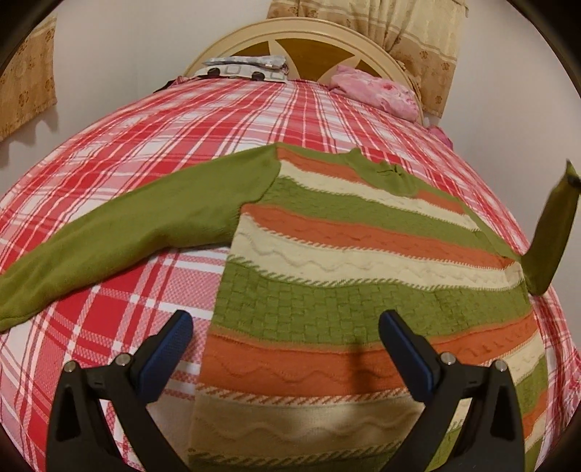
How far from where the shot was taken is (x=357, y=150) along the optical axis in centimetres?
32.7

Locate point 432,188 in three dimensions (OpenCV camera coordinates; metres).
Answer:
(0.268, -0.108, 0.325)

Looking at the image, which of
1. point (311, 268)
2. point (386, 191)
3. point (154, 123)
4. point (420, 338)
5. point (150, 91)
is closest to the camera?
point (420, 338)

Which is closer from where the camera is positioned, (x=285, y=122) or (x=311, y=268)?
(x=311, y=268)

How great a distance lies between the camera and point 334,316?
0.458 ft

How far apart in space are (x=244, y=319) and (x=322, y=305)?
0.05 m

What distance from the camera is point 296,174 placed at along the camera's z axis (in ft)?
0.82

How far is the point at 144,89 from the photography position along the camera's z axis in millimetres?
1233

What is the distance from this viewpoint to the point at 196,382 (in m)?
0.10

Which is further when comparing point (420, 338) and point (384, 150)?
point (384, 150)

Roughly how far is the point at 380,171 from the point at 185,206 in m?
0.29

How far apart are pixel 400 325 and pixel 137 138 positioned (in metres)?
0.46

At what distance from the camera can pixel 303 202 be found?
21.6cm

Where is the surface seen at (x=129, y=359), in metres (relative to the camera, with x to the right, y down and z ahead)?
(-0.060, 0.044, 0.062)

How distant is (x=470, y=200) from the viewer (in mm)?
359

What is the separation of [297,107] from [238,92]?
27.1 centimetres

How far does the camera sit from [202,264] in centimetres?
15.9
